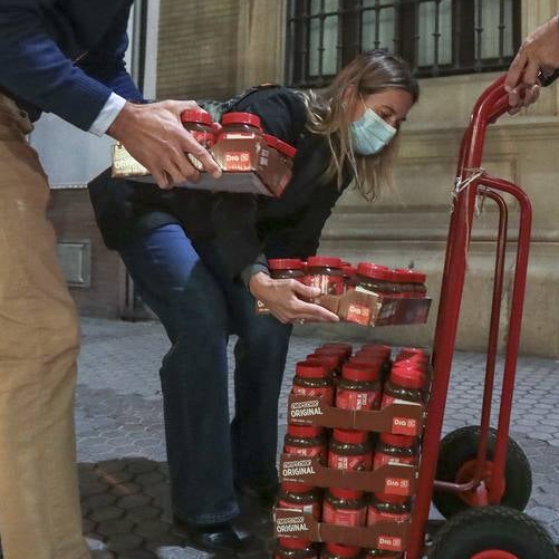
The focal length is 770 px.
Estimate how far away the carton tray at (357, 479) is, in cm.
166.6
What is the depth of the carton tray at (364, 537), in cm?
164.3
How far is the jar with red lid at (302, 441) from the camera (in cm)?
171.0
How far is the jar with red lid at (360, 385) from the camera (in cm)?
169.1
